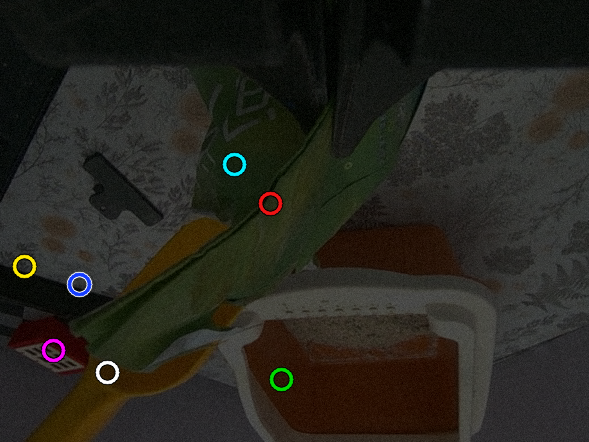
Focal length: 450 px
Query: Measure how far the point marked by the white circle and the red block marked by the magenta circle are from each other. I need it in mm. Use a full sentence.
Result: The real-world distance between the point marked by the white circle and the red block marked by the magenta circle is approximately 464 mm.
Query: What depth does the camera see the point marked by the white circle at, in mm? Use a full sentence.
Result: The distance from the camera to the point marked by the white circle comes out to 231 mm.
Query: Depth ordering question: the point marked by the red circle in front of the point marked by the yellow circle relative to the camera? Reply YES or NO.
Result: YES
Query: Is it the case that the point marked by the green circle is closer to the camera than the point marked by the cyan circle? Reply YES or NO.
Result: NO
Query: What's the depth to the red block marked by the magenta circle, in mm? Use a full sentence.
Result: In camera coordinates, the red block marked by the magenta circle has a depth of 623 mm.
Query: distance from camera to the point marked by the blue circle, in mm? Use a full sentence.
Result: The point marked by the blue circle lies at roughly 631 mm from the camera.
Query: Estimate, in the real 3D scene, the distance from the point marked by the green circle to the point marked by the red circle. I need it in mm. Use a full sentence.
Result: The estimated distance from the point marked by the red circle to the point marked by the green circle is 532 mm.
